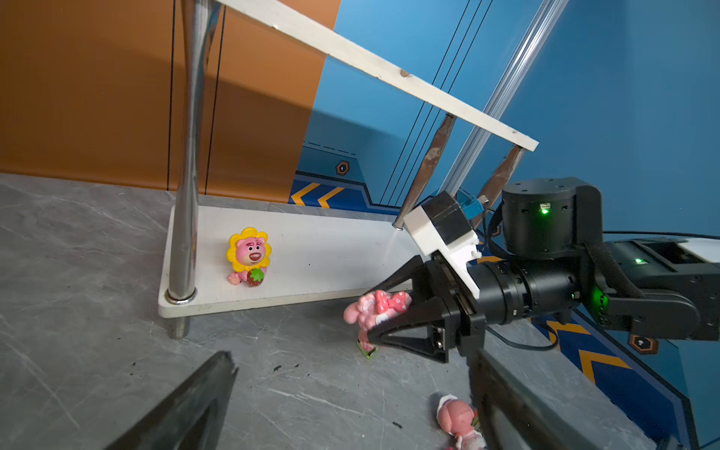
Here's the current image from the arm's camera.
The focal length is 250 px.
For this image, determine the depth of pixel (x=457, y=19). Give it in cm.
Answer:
About 64.2 centimetres.
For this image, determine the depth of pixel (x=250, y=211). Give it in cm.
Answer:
About 46.7 centimetres.
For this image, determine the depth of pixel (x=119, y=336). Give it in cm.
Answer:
About 29.1 centimetres.
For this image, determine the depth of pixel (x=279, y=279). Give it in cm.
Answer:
About 36.2 centimetres.
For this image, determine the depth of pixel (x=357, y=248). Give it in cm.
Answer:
About 50.3 centimetres.
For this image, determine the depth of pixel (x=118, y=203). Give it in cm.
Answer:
About 45.3 centimetres.
